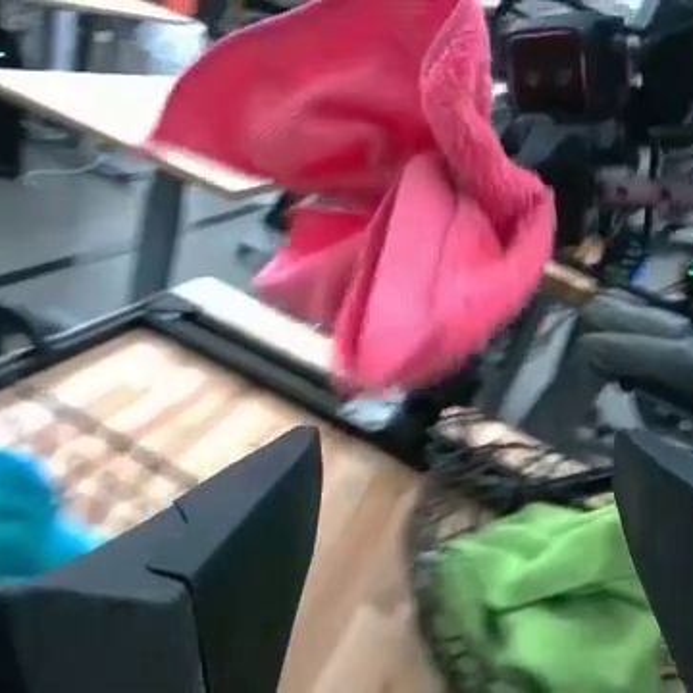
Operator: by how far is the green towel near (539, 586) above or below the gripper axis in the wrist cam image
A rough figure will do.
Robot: 294 mm down.
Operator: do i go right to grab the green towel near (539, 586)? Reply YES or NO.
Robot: YES.
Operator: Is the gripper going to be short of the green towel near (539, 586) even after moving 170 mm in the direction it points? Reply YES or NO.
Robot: YES.
